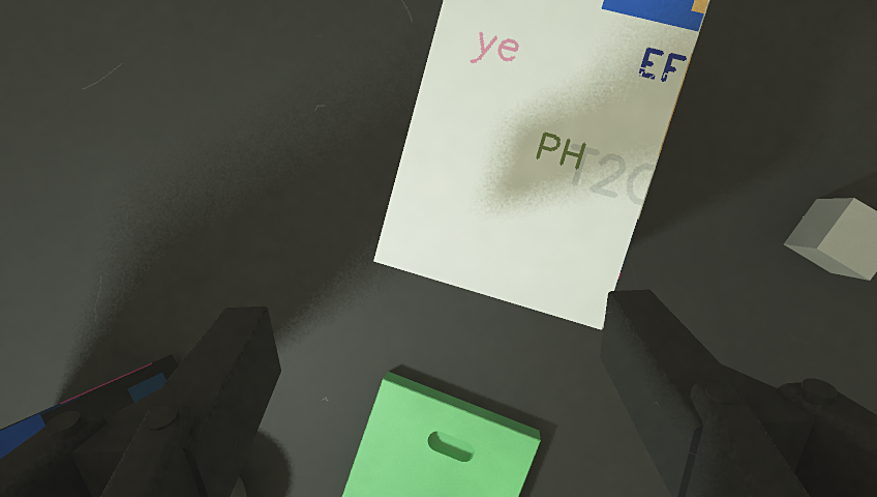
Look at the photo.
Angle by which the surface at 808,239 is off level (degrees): 90
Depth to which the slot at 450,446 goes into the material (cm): 0.7
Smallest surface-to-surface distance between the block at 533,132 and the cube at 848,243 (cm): 10.0
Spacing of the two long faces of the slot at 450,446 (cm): 1.2
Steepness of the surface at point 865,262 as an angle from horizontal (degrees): 0
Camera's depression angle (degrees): 81
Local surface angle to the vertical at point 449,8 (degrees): 90
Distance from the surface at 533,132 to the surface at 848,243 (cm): 17.2
